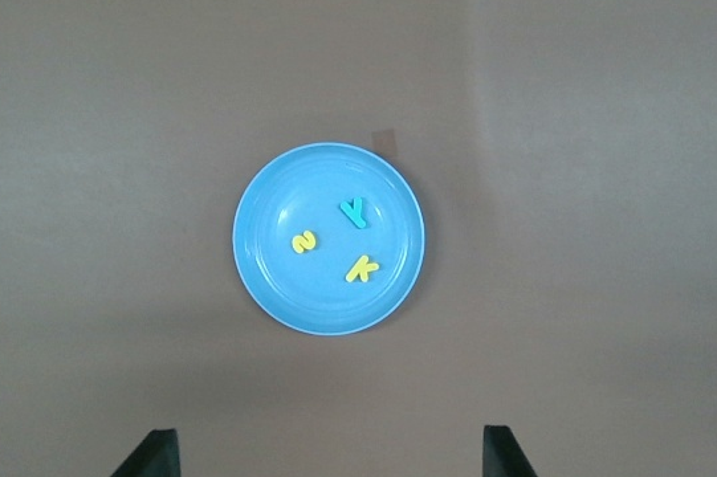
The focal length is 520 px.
| the blue plate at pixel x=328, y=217 distance (gripper tips) (m) | 0.392 |
